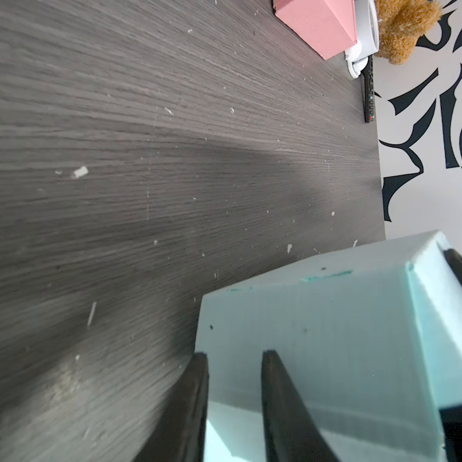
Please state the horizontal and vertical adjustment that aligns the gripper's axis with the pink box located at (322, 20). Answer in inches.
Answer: right by 3.8 inches / up by 5.6 inches
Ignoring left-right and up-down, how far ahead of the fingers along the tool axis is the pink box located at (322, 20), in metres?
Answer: roughly 0.270 metres
